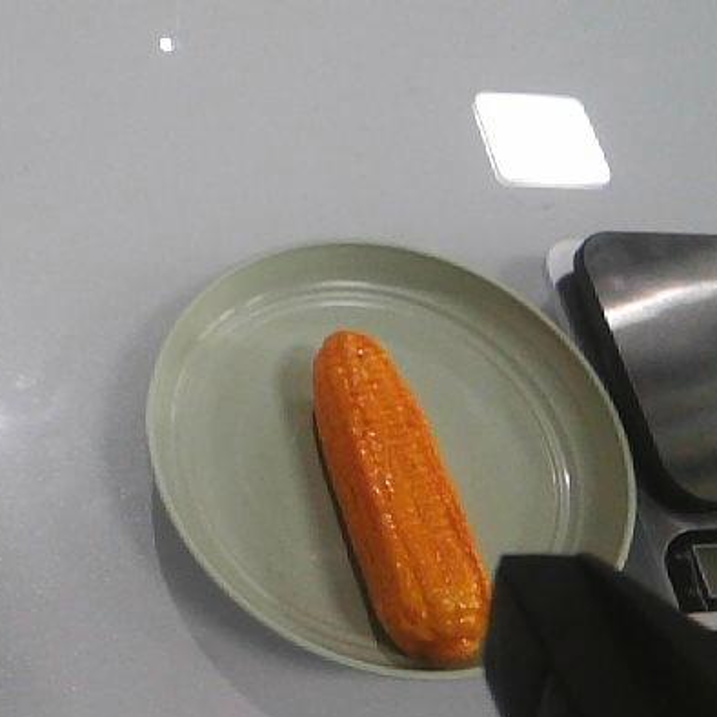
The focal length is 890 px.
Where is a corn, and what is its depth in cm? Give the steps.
Position in the image: (406, 526)
Opposite edges: (338, 334), (456, 665)
Size in the image = √((456 − 338)² + (665 − 334)²) = 351 px
True size ≈ 13.3 cm
Distance from the camera = focal length × true size / size in the image = 890 × 13.3 / 351 = 33.7 cm
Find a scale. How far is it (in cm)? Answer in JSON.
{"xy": [694, 326], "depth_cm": 39.7}
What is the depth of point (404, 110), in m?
0.502
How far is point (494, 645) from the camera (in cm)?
10.3
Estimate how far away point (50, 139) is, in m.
0.445
